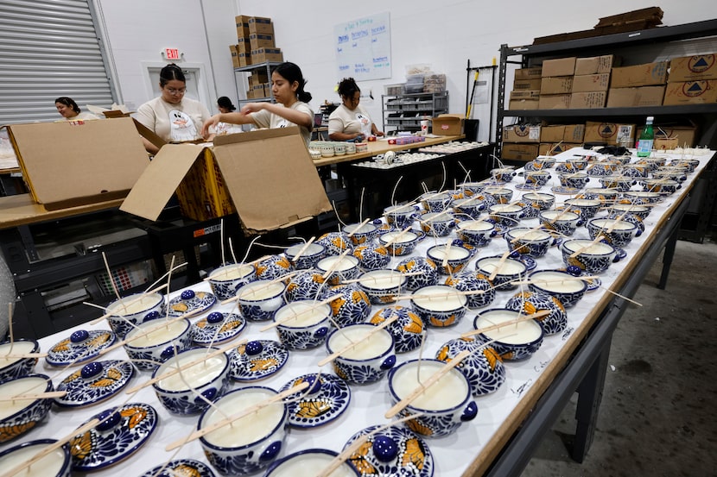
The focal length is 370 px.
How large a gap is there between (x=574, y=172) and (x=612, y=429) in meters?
1.29

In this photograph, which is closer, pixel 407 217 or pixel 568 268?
pixel 568 268

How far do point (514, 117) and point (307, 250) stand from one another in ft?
13.8

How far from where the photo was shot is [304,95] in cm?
301

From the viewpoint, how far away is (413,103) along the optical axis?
5008 millimetres

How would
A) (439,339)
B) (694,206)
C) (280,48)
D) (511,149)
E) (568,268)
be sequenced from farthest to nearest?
(280,48) > (511,149) > (694,206) > (568,268) > (439,339)

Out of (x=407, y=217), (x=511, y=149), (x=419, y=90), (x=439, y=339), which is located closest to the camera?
(x=439, y=339)

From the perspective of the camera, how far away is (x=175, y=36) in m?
6.36

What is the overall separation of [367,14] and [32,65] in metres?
4.76

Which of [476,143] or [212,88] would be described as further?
[212,88]

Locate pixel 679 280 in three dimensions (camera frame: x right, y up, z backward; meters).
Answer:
(2.25, -0.30, -2.62)

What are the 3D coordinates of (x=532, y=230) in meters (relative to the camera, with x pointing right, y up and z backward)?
(0.54, 0.02, -1.16)

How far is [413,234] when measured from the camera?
50.1 inches

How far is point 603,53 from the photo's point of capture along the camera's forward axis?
3.77m

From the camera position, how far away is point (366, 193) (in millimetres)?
3242

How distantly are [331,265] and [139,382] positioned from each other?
55 centimetres

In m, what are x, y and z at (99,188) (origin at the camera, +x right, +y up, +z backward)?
(-1.26, 0.24, -1.81)

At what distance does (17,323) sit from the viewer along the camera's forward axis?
1904mm

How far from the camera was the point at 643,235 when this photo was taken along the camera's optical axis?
1.28 meters

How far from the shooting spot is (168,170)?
61.1 inches

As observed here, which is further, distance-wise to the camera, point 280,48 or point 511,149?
point 280,48

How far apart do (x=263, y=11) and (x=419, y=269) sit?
7.69 m

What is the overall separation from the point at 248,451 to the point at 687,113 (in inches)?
162
